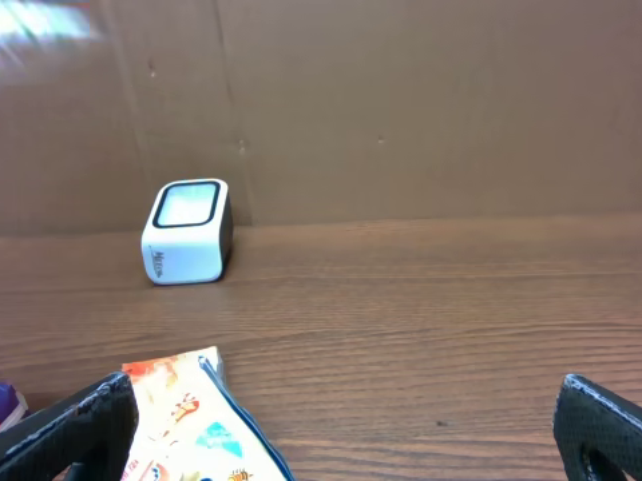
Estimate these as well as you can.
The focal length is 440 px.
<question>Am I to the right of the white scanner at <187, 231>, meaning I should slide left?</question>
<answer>yes</answer>
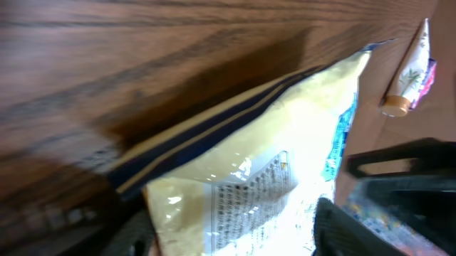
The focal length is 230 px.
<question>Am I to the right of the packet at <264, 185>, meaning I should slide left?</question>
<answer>no</answer>
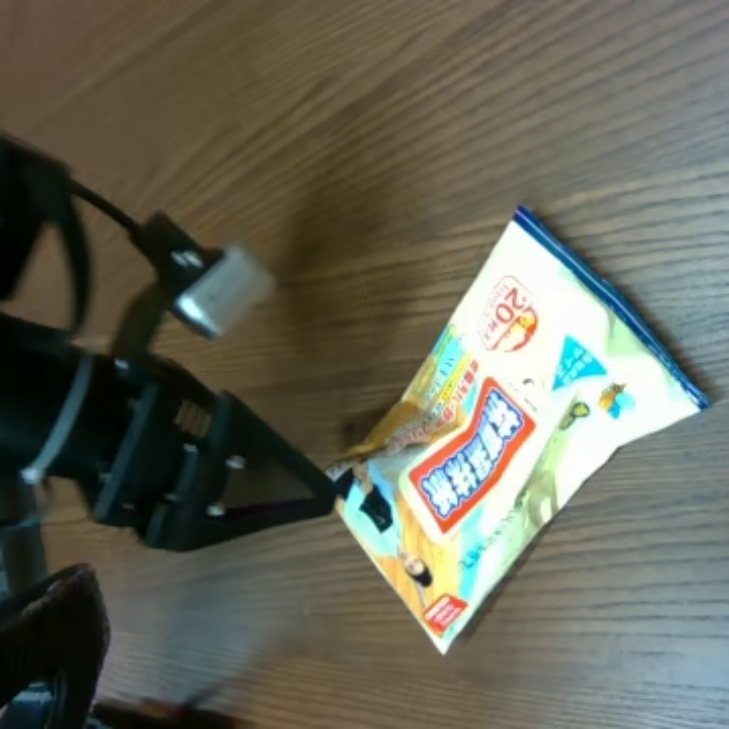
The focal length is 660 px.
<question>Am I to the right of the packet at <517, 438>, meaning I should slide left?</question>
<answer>no</answer>
